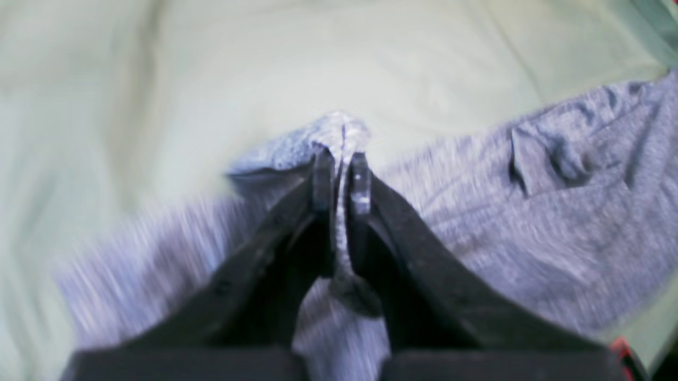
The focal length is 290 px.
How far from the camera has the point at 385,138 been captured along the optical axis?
0.802 ft

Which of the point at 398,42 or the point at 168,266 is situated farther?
the point at 398,42

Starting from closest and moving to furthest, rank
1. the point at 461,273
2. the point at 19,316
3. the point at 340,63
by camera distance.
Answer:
the point at 461,273, the point at 19,316, the point at 340,63

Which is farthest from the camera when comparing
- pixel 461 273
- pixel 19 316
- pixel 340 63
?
pixel 340 63

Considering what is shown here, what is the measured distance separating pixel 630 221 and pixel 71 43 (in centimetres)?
49.3

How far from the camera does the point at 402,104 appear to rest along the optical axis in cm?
25.8

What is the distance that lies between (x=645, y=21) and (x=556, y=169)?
0.926 feet

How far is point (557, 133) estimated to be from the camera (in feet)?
0.837

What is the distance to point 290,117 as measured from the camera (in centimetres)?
23.8

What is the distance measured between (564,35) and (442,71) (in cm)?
16.9

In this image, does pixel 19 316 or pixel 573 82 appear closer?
pixel 19 316

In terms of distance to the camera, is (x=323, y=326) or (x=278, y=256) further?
(x=323, y=326)

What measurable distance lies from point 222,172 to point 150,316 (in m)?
0.106

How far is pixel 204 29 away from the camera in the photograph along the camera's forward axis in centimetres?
25.5

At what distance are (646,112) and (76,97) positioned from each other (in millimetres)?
512

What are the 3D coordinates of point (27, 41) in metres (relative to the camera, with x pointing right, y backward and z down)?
(-0.267, -0.235, -0.128)

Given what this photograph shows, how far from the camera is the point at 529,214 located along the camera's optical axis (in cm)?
23.0

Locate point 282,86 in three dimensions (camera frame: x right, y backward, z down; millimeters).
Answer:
(-54, -247, -92)

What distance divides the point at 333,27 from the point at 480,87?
0.500 feet

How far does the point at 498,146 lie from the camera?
249 mm

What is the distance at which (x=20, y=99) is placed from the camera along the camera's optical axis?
0.717ft

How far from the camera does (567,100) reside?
283 mm

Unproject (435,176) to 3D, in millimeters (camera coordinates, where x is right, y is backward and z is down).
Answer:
(73, -233, -14)
